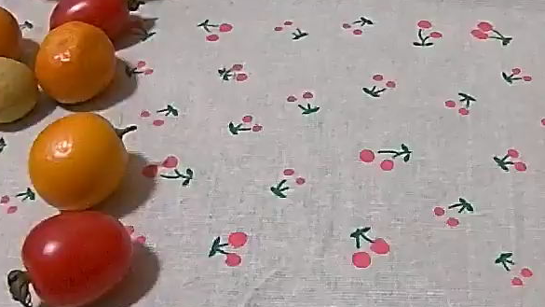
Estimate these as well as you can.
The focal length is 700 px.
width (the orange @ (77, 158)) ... 1.4 inches
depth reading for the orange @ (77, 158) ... 9.1 inches
